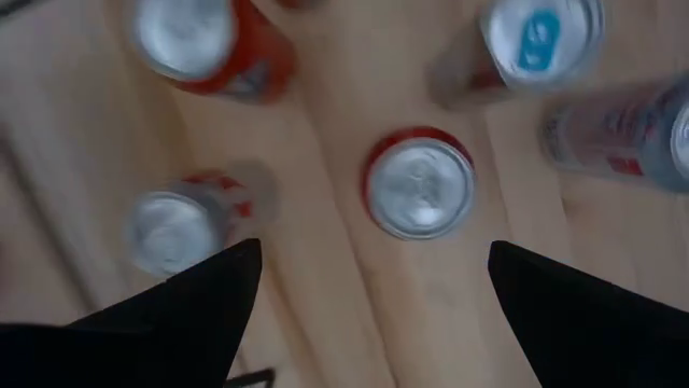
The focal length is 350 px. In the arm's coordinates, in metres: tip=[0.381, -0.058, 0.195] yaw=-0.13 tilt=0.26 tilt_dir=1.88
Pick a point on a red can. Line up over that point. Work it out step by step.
Red can: at (418, 185)
Where the gripper would land: (382, 217)
Error right in the image ≈ 0.018 m
Error up in the image ≈ 0.016 m
Image right, in the arm's axes = (cos(yaw), sin(yaw)) = (cos(-0.13), sin(-0.13)) = (0.992, -0.130)
Image up, in the arm's axes = (-sin(yaw), cos(yaw)) = (0.130, 0.992)
Move = error right × image right + error up × image up = 0.018 × (0.992, -0.130) + 0.016 × (0.130, 0.992) = (0.020, 0.014) m
New position = tip + move = (0.381, -0.058) + (0.020, 0.014) = (0.401, -0.044) m
Distance to move = √(0.020² + 0.014²) = 0.024 m
Lined up before moving (within 0.02 m)? 0.024 ≥ 0.02, so no
